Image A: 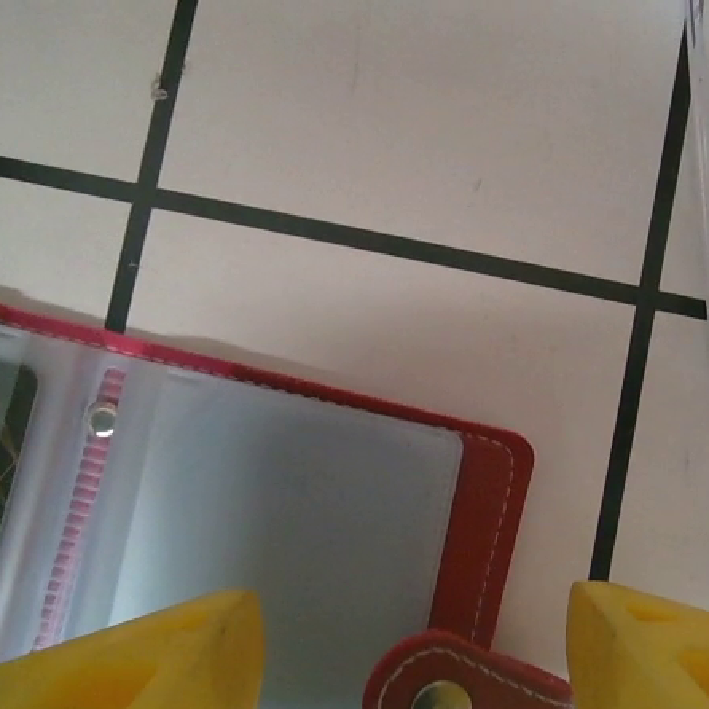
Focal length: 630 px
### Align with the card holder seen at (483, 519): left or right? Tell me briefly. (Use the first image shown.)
Right, judging by the image.

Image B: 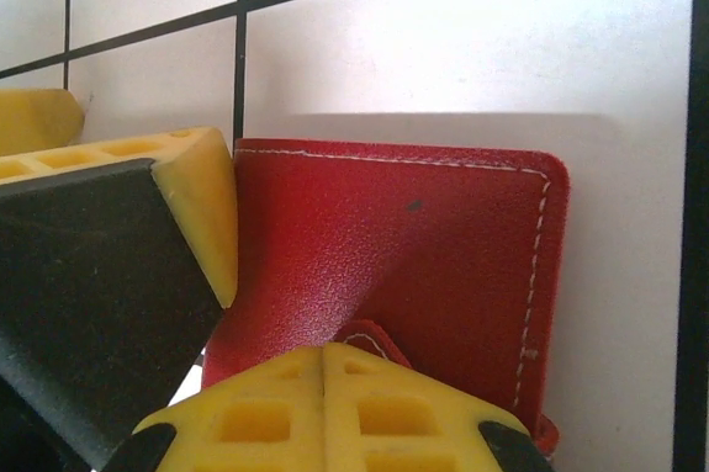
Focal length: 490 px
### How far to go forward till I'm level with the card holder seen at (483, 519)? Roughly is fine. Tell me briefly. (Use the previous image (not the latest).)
3cm more.

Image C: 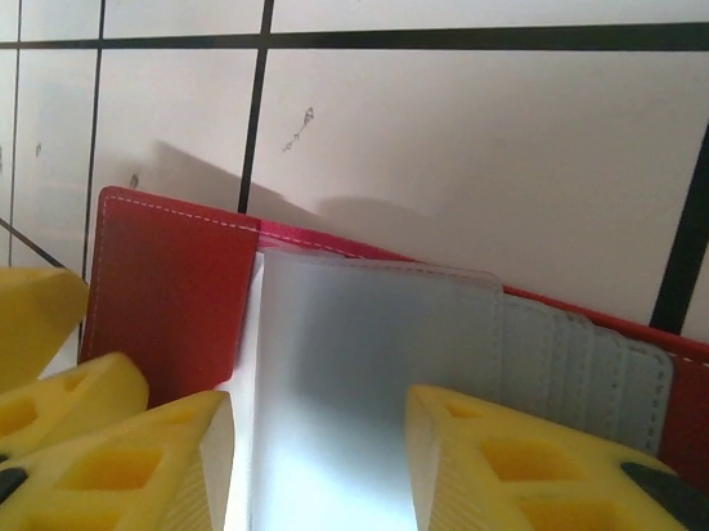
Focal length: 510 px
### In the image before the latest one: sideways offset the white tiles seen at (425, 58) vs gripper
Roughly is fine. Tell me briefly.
It comes to 2cm to the right.

